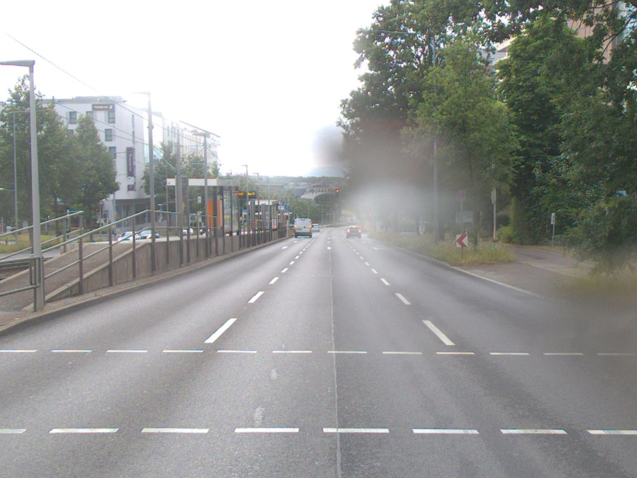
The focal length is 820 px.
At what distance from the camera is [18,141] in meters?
71.2

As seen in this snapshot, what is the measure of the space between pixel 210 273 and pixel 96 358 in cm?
1763

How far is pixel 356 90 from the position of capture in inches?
1955

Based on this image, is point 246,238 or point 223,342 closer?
point 223,342

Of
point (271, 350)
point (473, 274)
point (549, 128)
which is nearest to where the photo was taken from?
point (271, 350)

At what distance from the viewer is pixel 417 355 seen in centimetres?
1035

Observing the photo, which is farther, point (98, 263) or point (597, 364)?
point (98, 263)

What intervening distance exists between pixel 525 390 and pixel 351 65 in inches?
1588

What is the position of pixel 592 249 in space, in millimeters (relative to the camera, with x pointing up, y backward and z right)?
(-220, -16948, 5694)

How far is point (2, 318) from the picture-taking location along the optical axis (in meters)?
13.3

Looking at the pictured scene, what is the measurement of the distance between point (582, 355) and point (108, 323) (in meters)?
7.44

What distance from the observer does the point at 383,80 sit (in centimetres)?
4333

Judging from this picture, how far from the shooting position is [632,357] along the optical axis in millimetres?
10076

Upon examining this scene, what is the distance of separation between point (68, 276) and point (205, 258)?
16539 millimetres

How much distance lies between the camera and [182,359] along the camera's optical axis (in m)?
10.0

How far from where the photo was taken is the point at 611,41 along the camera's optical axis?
17.3 m

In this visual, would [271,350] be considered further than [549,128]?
No

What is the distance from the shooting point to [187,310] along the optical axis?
50.9 ft

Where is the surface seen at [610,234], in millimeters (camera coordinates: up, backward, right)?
(78, -15339, 5500)

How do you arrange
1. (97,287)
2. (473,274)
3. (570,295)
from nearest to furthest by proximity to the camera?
(570,295) → (97,287) → (473,274)

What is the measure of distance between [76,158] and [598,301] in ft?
234

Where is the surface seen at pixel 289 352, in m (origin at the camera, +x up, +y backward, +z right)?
(-1.36, -10.35, -0.36)

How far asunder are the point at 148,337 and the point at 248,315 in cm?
308
